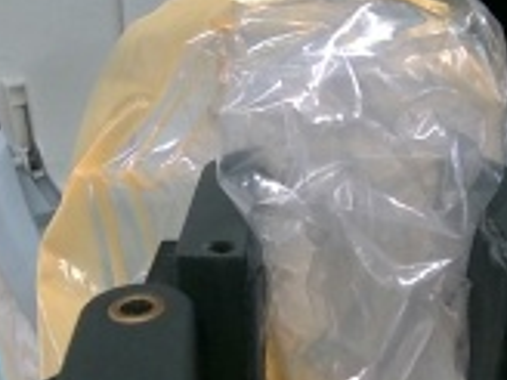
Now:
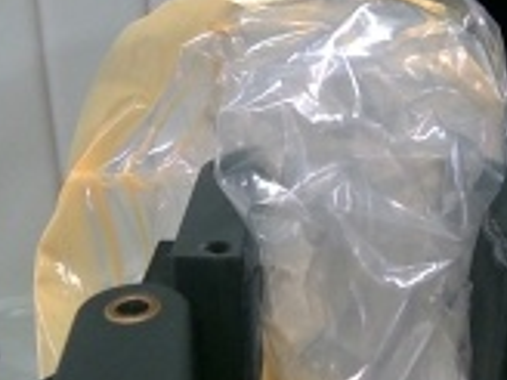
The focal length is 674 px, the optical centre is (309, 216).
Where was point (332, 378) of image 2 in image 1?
moved
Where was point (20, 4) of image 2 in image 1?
out of view
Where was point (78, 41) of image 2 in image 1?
out of view
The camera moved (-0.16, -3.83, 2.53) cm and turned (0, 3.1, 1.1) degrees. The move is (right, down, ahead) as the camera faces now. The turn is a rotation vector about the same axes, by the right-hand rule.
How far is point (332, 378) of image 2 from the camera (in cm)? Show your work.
Match in image 1: it moved, so can't triangulate
Depth ≈ 9.7 cm
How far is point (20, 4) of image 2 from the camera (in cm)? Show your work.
Match in image 1: out of view, so can't triangulate
Depth ≈ 17.1 cm
